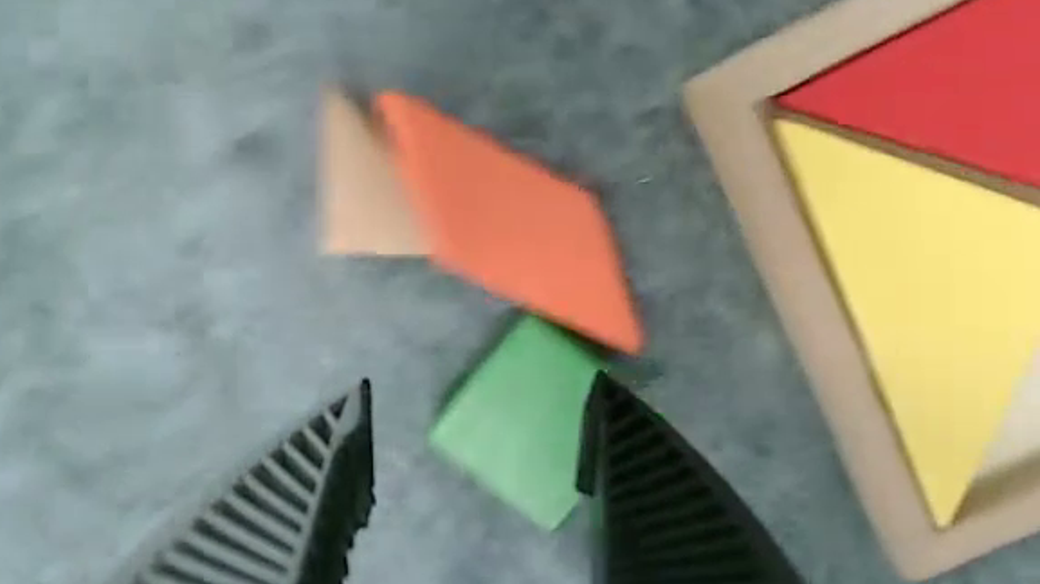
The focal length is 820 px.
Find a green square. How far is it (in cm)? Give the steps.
Pixel: (509, 424)
Opposite edges: (485, 488), (587, 352)
Apparent span = √((587 - 485)² + (488 - 352)²) = 170 px
Actual span ≈ 3.5 cm
Distance from the camera = focal length · actual span / apparent span = 820 · 3.5 / 170 = 16.9 cm
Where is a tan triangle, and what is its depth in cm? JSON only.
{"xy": [364, 208], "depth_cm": 16.0}
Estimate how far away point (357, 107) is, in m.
0.156
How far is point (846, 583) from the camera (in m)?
0.183
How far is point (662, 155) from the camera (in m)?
0.158
